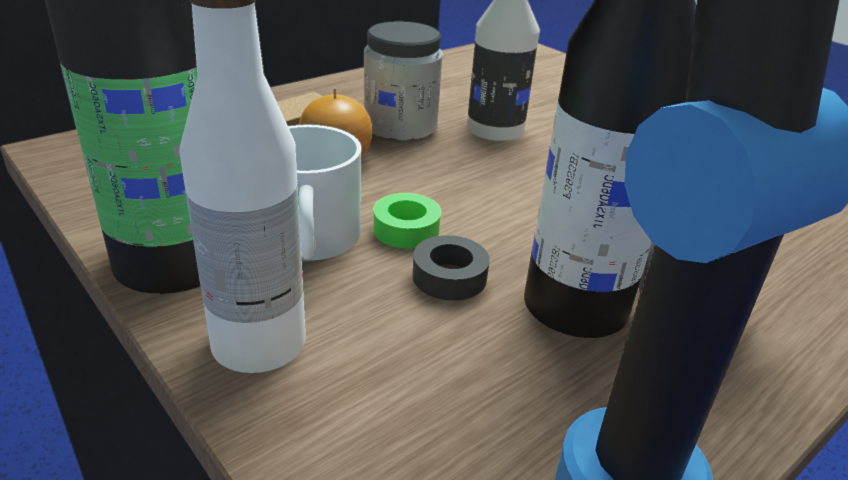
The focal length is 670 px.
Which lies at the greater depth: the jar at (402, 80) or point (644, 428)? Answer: The jar at (402, 80), it's more distant.
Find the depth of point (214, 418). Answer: I'd say 38.1 cm.
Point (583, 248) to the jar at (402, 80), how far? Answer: Estimated: 30.5 cm.
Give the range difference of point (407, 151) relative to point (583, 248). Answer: The gap is 25.8 cm.
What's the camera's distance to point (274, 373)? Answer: Maybe 41.3 cm.
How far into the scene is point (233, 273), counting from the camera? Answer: Point (233, 273) sits about 37.1 cm away.
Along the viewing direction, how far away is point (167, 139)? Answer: Estimated at 41.3 cm.
